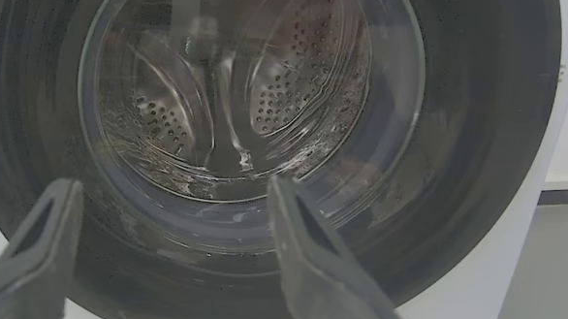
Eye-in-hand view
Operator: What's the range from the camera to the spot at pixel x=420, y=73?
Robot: The camera is 44.3 centimetres from the spot at pixel x=420, y=73.
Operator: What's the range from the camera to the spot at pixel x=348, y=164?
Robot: The camera is 51.4 centimetres from the spot at pixel x=348, y=164.
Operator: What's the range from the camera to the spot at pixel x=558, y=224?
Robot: The camera is 125.9 centimetres from the spot at pixel x=558, y=224.
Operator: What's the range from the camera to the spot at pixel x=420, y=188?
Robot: The camera is 47.4 centimetres from the spot at pixel x=420, y=188.
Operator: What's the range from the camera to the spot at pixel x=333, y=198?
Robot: The camera is 50.6 centimetres from the spot at pixel x=333, y=198.
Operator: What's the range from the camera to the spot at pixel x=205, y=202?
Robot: The camera is 50.4 centimetres from the spot at pixel x=205, y=202.
